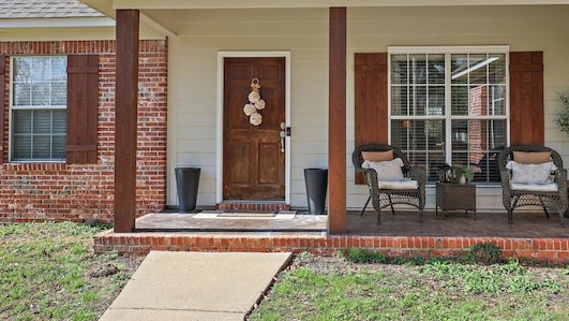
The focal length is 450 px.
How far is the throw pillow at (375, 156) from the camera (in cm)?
546.1
